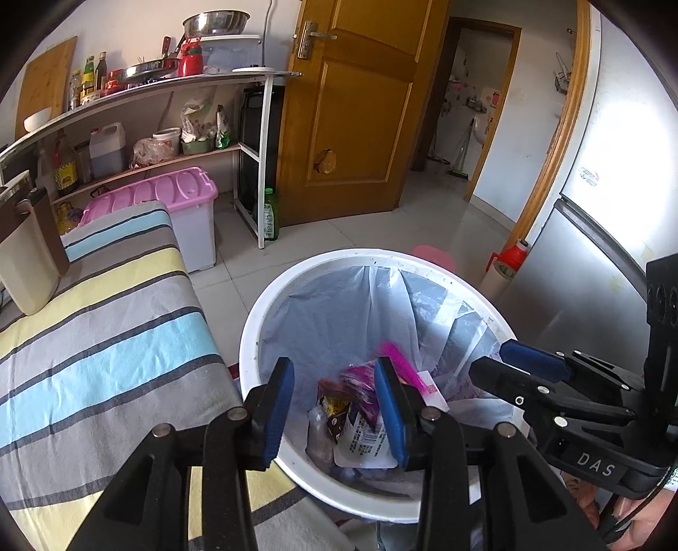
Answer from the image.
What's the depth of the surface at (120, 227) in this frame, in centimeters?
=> 24.4 cm
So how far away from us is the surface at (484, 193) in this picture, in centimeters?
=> 202.6 cm
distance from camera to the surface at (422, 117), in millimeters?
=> 1165 mm
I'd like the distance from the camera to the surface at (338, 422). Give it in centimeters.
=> 23.3 cm
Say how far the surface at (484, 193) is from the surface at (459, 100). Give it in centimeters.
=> 145.7 cm
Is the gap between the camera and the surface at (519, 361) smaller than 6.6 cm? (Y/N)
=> N
